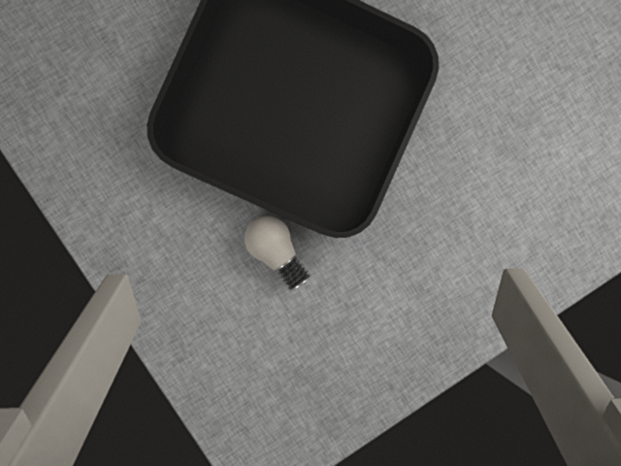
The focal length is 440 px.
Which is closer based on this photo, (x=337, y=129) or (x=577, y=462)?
(x=577, y=462)

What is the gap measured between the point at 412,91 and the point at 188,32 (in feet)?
0.724

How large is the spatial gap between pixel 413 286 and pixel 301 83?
9.25 inches

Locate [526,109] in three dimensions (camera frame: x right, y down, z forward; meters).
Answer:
(0.224, -0.128, 0.450)

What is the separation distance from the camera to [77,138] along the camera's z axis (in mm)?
433

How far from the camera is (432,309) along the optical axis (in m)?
0.448

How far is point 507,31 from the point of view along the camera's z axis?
449mm

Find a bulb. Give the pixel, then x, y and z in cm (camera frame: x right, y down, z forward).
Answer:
[276,249], at (-3.1, 1.6, 40.3)

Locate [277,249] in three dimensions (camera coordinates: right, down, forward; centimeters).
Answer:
(-3.0, 1.6, 40.3)

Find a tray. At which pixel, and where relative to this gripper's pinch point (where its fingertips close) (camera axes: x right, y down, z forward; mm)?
(295, 106), offset (-17, -144, 307)

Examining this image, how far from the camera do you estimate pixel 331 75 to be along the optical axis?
0.439 m

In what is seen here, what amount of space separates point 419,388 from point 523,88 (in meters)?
0.327

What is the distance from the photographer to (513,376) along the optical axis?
0.819 m

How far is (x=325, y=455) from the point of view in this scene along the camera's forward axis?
445mm

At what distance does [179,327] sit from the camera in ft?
1.438

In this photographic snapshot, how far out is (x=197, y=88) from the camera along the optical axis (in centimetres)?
43.4

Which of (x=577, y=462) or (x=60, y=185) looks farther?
(x=60, y=185)

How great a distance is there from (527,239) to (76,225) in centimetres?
45.5
